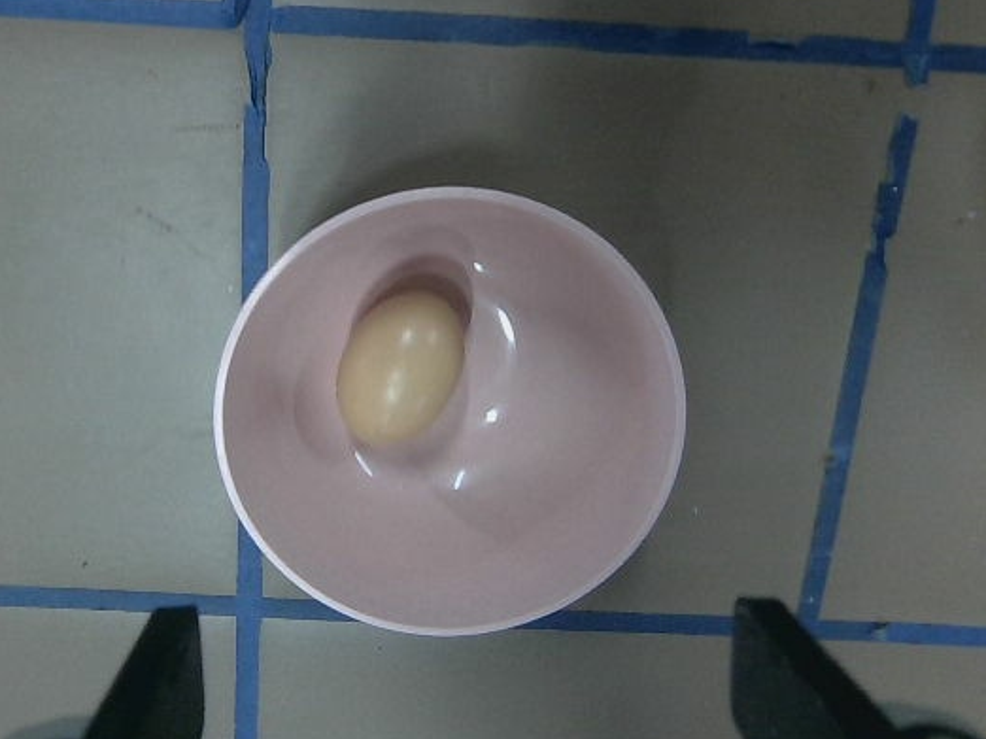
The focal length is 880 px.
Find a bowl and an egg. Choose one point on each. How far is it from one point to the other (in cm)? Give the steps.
Bowl: pixel (473, 526), depth ~ 33.0 cm
Egg: pixel (401, 360), depth ~ 31.2 cm
Difference across the image ~ 6.9 cm
Depth difference = 33.0 - 31.2 = 1.8 cm
Distance = sqrt(difference across the image**2 + depth difference**2) = sqrt(6.9**2 + 1.8**2) = 7.1 cm
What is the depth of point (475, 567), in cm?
31.3
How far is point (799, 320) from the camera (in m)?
0.34
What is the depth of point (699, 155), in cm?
32.7
